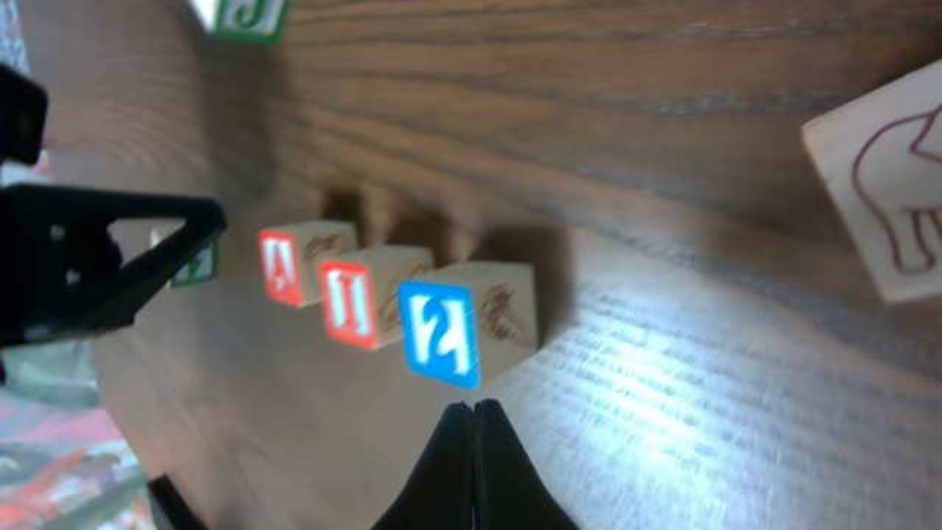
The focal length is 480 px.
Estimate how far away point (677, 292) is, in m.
0.12
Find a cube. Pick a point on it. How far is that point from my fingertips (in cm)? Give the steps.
Where the fingertips would meet: pixel (465, 438), depth ≈ 9.5 cm
Cube: pixel (465, 302), depth ≈ 12.8 cm
Ahead = object depth - fingertip depth = 12.8 - 9.5 = 3.3 cm
Right of the fingertips ≈ 0.0 cm
Down from the fingertips ≈ -2.4 cm
Distance = √(ahead² + right² + down²) = √(3.3² + 0.0² + (-2.4)²) = 4.1 cm
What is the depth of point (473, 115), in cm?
15.2
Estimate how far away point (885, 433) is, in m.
0.10
